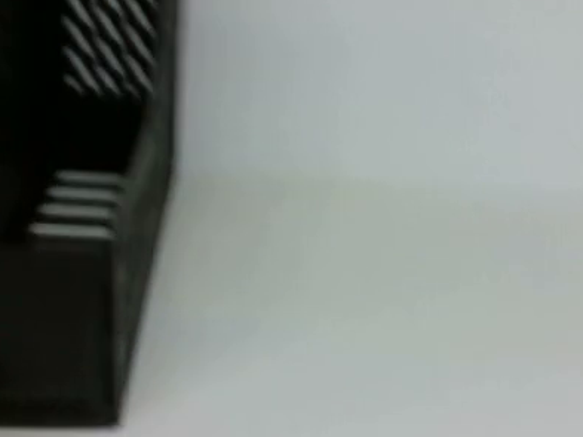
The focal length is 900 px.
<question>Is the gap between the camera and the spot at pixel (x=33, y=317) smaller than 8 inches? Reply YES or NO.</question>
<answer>NO.</answer>
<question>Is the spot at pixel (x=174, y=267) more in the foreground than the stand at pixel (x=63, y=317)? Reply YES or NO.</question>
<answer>NO.</answer>
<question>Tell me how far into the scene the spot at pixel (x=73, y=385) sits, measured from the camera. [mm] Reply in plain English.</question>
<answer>The spot at pixel (x=73, y=385) has a depth from the camera of 370 millimeters.</answer>
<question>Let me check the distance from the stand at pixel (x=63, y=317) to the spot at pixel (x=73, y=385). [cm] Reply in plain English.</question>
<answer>The distance from the stand at pixel (x=63, y=317) to the spot at pixel (x=73, y=385) is 3.6 centimeters.</answer>
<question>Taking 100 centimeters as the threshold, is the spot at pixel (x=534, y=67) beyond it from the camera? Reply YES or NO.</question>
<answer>NO.</answer>
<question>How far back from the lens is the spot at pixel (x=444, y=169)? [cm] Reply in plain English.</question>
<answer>In camera coordinates, the spot at pixel (x=444, y=169) has a depth of 62.0 centimeters.</answer>
